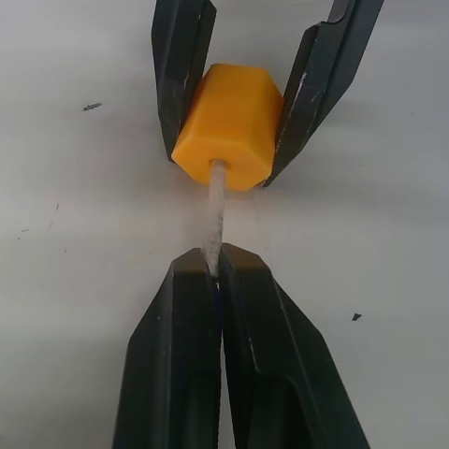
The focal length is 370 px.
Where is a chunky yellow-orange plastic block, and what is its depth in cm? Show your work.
Position in the image: (233, 116)
Edges: (187, 116), (274, 135)
Span in the image = sqrt((274 - 187)**2 + (135 - 116)**2) = 89 px
Real span ~ 2.7 cm
Depth = focal length * real span / span in the image = 370 * 2.7 / 89 = 11.2 cm
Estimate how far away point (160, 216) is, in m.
0.125
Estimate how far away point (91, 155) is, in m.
0.138
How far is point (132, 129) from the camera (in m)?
0.144
